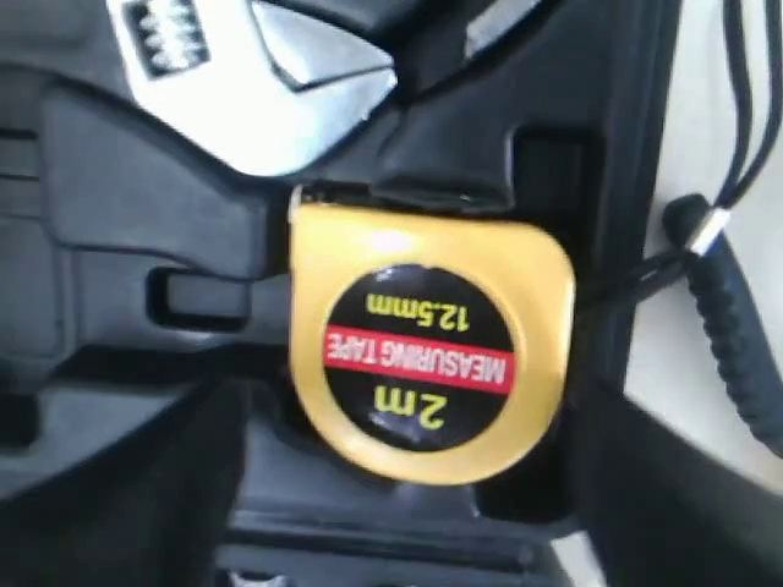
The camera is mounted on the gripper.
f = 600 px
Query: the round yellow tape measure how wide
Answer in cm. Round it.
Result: 6 cm
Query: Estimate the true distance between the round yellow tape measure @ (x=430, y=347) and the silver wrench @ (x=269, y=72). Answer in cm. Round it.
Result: 7 cm
